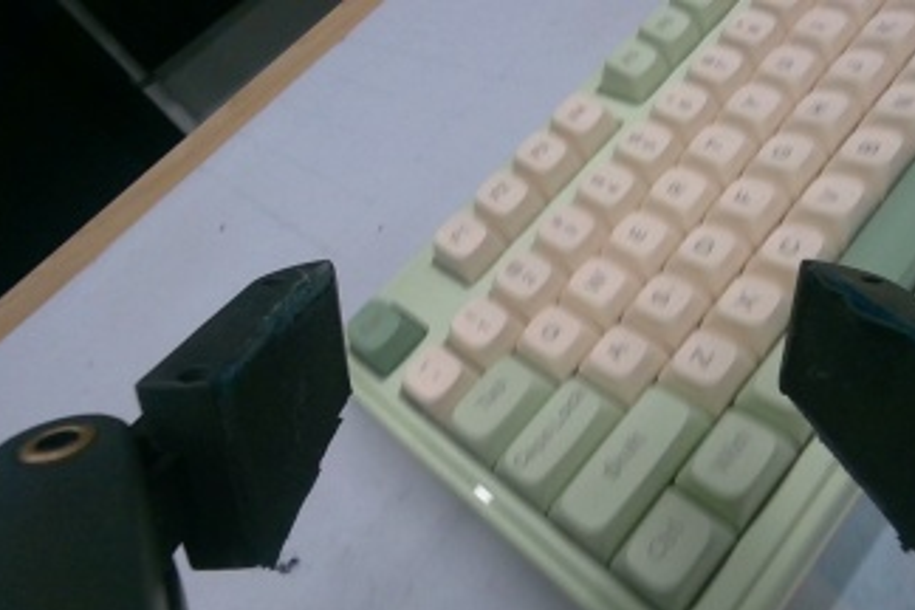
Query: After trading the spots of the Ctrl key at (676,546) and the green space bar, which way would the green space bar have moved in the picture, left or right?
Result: Left
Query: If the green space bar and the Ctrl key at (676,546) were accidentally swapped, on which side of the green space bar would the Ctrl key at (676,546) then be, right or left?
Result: Right
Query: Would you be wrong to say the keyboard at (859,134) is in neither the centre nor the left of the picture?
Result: No
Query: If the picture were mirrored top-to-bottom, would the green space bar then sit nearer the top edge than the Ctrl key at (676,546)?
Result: No
